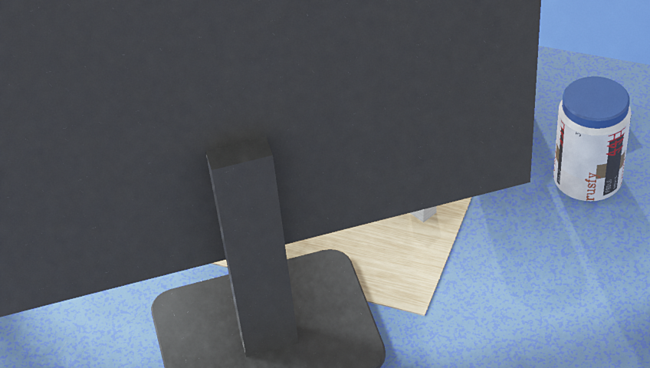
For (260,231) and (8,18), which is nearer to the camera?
(8,18)

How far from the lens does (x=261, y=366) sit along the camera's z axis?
4.358 ft

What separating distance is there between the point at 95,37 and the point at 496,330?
0.542 metres

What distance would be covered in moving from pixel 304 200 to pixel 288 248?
21.6 cm

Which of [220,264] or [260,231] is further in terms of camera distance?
[220,264]

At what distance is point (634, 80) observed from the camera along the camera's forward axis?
1.602 metres

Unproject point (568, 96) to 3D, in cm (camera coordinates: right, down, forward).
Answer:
(25.9, -9.4, 140.6)

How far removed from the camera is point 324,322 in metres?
1.362

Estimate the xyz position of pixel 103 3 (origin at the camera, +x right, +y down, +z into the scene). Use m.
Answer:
(-0.172, -0.140, 1.027)

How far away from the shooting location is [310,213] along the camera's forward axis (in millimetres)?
1256

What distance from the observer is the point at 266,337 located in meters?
1.325

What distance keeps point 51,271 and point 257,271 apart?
19.2 cm

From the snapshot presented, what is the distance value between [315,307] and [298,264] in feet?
0.203

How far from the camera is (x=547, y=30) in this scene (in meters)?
2.930

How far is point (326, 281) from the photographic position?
1.399m

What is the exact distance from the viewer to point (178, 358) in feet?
4.404

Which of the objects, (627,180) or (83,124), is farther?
(627,180)
